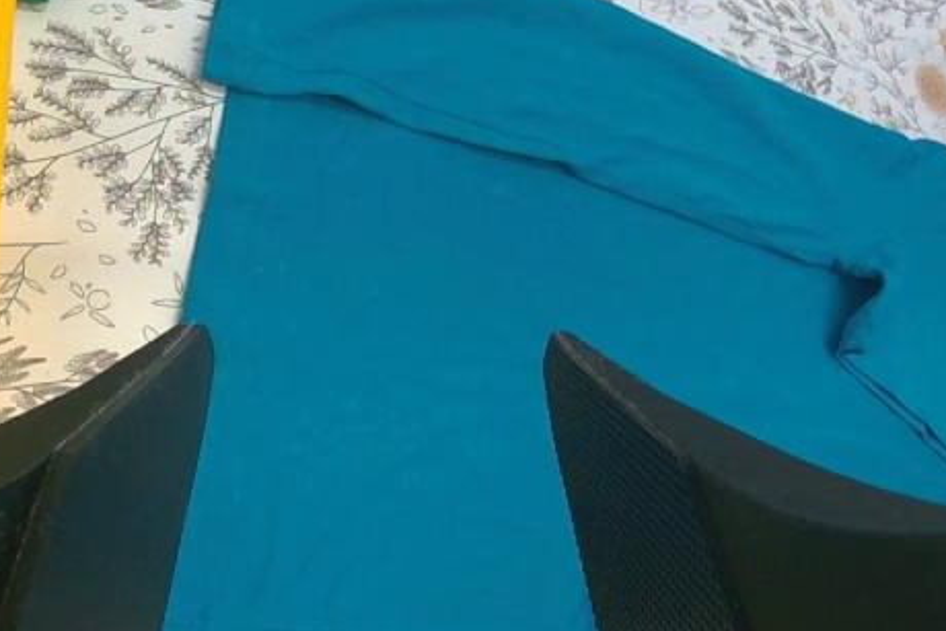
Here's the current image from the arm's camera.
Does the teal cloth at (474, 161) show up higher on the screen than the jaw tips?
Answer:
Yes.
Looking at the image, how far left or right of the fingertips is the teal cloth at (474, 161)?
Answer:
Right: 46mm.
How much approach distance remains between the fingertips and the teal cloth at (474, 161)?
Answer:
199mm.
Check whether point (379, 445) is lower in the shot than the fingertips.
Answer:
Yes.
